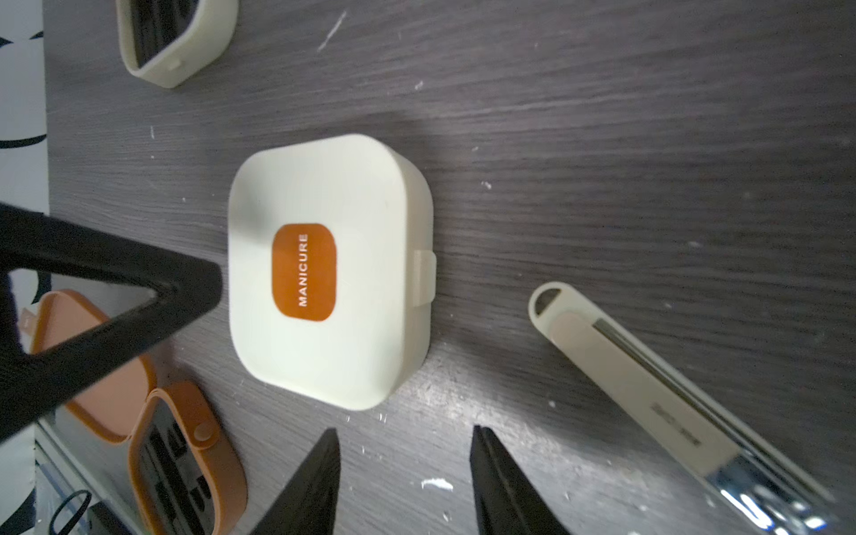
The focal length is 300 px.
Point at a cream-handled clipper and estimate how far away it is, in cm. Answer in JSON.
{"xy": [672, 394], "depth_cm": 9.4}
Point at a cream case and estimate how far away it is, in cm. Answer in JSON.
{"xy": [325, 268], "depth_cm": 11.9}
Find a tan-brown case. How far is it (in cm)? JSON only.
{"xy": [176, 445], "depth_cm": 21.9}
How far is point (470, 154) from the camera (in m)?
0.123
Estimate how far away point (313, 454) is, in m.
0.077
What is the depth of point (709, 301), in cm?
9.3
